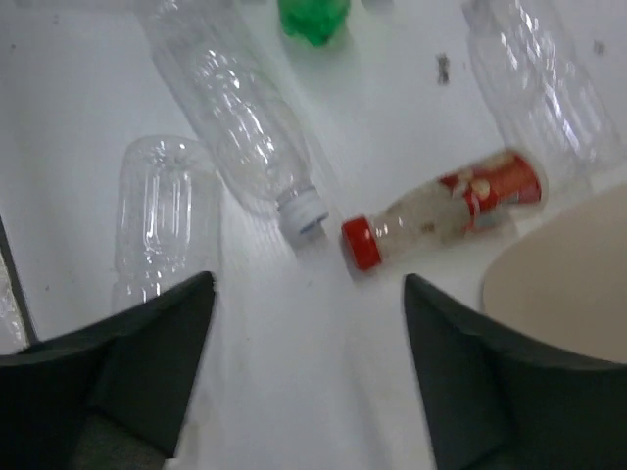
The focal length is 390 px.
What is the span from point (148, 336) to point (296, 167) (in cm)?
24.0

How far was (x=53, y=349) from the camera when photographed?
75 millimetres

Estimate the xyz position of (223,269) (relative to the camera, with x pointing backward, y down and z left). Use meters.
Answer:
(-0.297, 0.029, 0.076)

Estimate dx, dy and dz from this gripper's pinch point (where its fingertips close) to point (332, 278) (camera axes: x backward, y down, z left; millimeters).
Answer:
(-156, 18, -14)

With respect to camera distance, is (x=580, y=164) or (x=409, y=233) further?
(x=580, y=164)

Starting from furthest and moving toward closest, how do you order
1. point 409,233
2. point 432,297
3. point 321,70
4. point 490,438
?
point 321,70
point 409,233
point 432,297
point 490,438

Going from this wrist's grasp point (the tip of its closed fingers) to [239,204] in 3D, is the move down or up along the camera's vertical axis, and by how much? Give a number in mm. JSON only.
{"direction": "up", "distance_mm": 42}

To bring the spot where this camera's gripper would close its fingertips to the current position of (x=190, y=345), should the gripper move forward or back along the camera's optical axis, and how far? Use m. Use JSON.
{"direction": "back", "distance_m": 0.027}

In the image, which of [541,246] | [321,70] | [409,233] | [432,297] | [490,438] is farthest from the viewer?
[321,70]

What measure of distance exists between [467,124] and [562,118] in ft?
0.311

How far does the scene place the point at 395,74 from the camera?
1.137 feet

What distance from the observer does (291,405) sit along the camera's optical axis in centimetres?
28.4

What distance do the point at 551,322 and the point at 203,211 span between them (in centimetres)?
28.9

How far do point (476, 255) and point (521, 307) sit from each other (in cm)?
5.7

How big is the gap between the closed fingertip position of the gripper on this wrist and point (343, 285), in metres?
0.159

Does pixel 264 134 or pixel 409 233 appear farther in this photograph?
pixel 264 134

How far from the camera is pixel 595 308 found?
25.4 cm

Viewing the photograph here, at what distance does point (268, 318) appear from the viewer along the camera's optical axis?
11.57 inches

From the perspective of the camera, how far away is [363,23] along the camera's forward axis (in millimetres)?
353

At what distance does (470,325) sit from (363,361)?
0.713 feet

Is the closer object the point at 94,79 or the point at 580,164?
the point at 94,79

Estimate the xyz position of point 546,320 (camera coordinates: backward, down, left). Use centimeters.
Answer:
(-30.6, 7.1, -18.0)

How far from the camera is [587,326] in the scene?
0.264m

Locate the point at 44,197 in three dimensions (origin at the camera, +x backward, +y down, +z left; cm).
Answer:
(-29.2, -2.7, 21.3)

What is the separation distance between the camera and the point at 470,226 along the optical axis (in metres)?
0.277

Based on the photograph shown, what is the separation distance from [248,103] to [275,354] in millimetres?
207

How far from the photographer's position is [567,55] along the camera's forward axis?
31.4 cm
